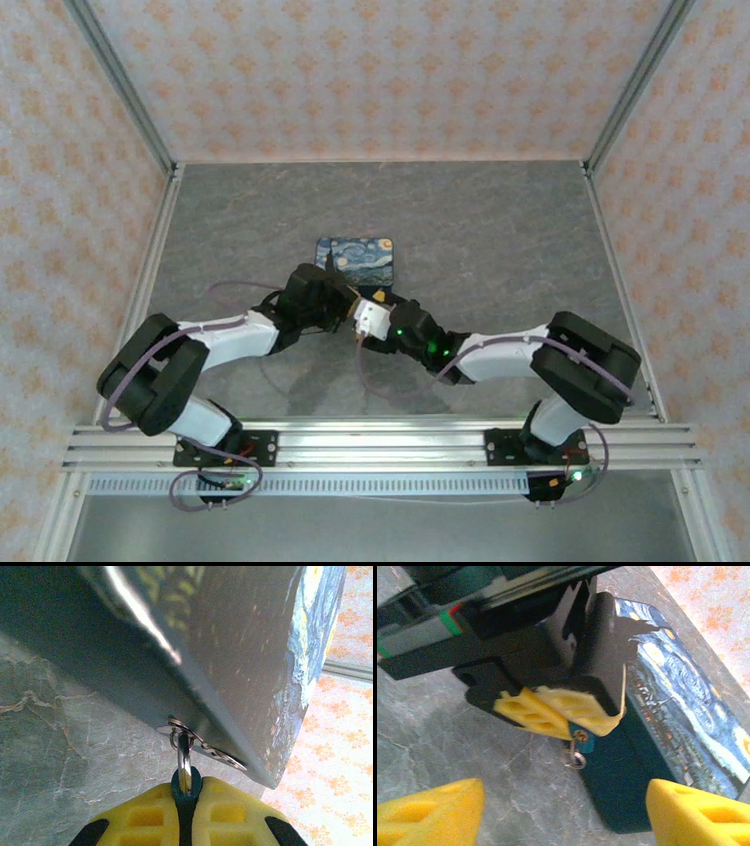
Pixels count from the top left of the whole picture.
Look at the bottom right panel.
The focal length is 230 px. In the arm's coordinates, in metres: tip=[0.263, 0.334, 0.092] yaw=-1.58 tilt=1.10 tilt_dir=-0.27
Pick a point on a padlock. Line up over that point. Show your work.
Padlock: pixel (582, 739)
Going straight down, the gripper lands at: (514, 813)
Gap right in the picture ≈ 0.016 m
Gap up in the picture ≈ 0.030 m
Picture right, in the arm's axes = (cos(yaw), sin(yaw)) = (cos(-1.58), sin(-1.58)) = (-0.009, -1.000)
Picture up, in the arm's axes = (-sin(yaw), cos(yaw)) = (1.000, -0.009)
Move = gap right × picture right + gap up × picture up = 0.016 × (-0.009, -1.000) + 0.030 × (1.000, -0.009) = (0.030, -0.016) m
Target = tip + move = (0.263, 0.334) + (0.030, -0.016) = (0.293, 0.318) m
Length of the move = √(0.030² + (-0.016)²) = 0.034 m
Already lined up (within 0.02 m)? 0.034 ≥ 0.02, so no
